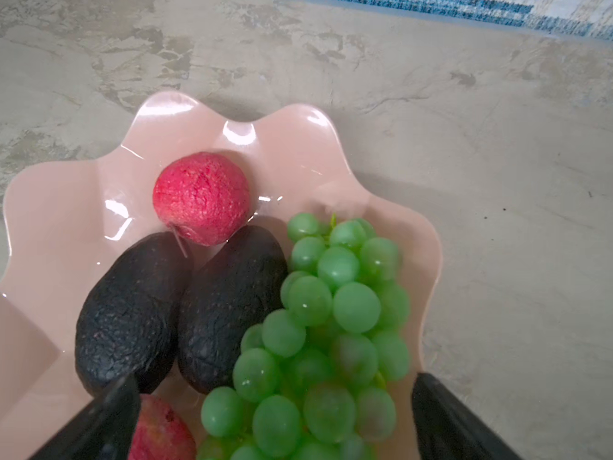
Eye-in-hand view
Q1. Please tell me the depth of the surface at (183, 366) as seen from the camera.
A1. 152 millimetres

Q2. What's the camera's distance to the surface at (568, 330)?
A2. 221 millimetres

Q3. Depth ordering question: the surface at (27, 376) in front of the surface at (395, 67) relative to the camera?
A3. yes

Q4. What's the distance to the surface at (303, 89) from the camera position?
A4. 285 millimetres

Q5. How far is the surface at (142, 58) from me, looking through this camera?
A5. 292 millimetres

